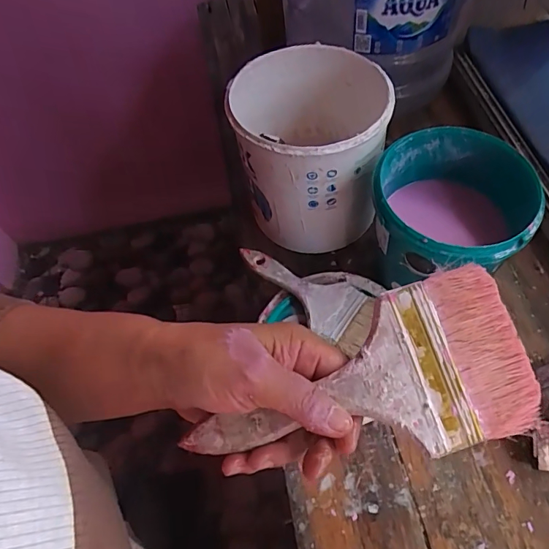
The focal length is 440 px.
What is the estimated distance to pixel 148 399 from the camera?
283mm

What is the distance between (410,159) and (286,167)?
0.478 feet

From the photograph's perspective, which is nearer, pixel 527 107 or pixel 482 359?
pixel 482 359

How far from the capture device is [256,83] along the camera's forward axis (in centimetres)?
56.3

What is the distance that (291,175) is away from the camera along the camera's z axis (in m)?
0.461

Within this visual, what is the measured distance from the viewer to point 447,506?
16.43 inches

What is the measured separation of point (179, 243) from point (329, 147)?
3.535 ft

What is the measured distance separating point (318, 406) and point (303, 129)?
47.3 centimetres

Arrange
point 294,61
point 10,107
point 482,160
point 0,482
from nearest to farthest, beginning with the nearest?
point 0,482 < point 482,160 < point 294,61 < point 10,107

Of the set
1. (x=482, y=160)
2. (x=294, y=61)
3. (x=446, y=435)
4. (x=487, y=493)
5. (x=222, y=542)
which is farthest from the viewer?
(x=222, y=542)

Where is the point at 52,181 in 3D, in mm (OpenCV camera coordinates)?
(-666, -286, 1429)

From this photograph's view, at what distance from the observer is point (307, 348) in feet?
0.854

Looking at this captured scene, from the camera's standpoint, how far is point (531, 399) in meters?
0.236

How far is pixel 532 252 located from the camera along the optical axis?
0.543 meters

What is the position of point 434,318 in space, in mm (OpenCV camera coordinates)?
(95, 26, 251)

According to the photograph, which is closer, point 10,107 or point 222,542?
point 222,542

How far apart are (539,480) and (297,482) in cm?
24.1

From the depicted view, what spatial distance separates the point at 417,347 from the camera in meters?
0.250

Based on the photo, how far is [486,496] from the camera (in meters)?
0.418

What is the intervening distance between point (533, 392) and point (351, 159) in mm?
288

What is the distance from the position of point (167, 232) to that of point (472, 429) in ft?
4.285

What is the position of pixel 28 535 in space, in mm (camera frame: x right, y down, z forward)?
(-103, 111, 205)

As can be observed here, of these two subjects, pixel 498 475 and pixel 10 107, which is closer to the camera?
pixel 498 475
